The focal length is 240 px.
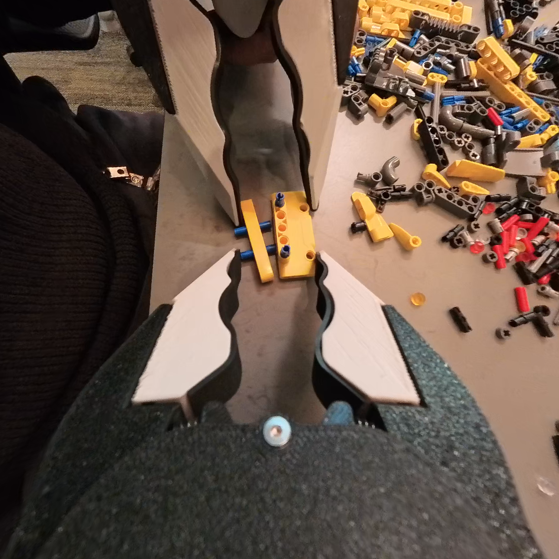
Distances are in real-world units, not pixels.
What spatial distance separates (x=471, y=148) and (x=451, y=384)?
19.6 centimetres

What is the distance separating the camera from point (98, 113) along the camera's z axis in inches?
11.71

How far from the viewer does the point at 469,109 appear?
7.16 inches

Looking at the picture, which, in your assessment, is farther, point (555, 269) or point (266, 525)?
point (555, 269)

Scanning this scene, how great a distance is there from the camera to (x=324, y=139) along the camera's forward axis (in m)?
0.128

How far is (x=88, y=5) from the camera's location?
0.198m

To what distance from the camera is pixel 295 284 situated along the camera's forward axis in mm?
153

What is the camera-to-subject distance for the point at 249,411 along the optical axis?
0.137m

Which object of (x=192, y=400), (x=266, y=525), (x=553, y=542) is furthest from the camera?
(x=553, y=542)

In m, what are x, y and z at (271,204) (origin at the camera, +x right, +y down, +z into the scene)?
(-0.005, -0.050, 0.160)

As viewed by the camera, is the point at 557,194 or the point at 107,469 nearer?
the point at 107,469

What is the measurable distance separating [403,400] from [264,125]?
18.8cm

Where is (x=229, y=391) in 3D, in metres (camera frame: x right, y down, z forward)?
(-0.015, 0.033, 0.074)

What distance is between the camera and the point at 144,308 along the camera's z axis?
23.3 cm

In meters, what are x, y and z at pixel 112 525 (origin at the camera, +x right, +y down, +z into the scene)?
(-0.027, 0.040, 0.041)

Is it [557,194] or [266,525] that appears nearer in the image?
[266,525]

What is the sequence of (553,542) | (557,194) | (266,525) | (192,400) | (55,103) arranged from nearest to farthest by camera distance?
1. (266,525)
2. (192,400)
3. (553,542)
4. (557,194)
5. (55,103)

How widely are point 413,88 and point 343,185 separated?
0.099 metres

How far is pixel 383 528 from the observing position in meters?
0.040

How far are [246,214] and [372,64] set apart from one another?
0.140 meters

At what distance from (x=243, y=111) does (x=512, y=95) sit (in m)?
0.210

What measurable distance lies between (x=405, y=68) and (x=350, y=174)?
0.332 ft

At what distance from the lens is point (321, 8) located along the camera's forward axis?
0.102 metres
